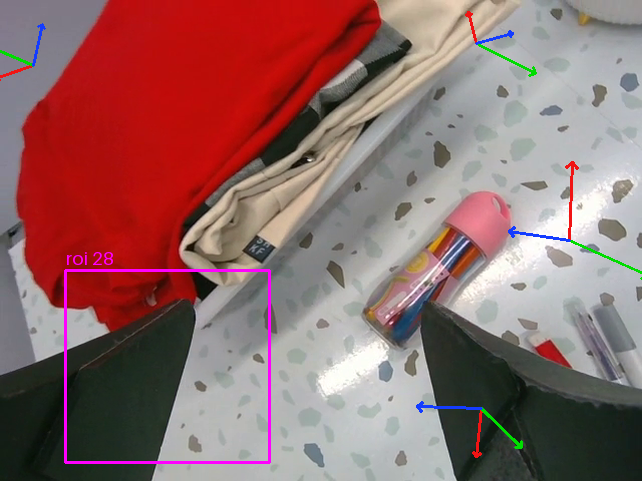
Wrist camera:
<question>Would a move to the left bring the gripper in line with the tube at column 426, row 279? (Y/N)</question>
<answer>N</answer>
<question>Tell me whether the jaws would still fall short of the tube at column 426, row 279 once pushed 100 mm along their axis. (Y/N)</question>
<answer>N</answer>
